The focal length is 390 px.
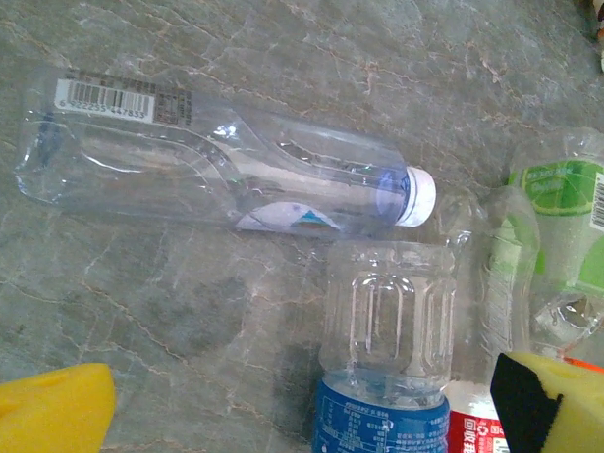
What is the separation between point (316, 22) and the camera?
8.97 inches

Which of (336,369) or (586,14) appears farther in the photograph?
(586,14)

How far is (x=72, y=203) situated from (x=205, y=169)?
0.189ft

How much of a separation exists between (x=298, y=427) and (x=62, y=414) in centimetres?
15.7

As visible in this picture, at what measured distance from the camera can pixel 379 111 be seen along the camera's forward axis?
0.241 m

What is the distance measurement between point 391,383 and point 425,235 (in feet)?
0.357

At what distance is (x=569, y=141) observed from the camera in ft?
0.793

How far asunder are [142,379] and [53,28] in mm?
168

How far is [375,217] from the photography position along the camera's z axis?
0.194 meters

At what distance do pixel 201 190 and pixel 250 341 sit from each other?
0.087 m

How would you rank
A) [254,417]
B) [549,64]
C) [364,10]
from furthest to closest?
[549,64], [364,10], [254,417]

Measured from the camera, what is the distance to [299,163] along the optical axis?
168 millimetres

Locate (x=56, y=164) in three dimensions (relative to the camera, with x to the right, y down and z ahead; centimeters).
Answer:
(-8.7, -2.2, 13.5)

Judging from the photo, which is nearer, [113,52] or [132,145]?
[132,145]

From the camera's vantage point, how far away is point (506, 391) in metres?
0.087

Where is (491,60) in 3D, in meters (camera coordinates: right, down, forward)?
(0.138, -0.122, 0.283)

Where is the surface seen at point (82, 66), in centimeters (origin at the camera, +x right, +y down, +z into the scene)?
(-10.3, -7.5, 17.9)

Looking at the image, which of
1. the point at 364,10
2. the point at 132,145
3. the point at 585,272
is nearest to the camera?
the point at 132,145

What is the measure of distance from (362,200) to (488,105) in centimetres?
16.0

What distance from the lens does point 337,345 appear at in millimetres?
184

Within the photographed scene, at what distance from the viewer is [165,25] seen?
19.4 centimetres

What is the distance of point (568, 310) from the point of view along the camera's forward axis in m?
0.222

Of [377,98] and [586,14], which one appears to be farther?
[586,14]
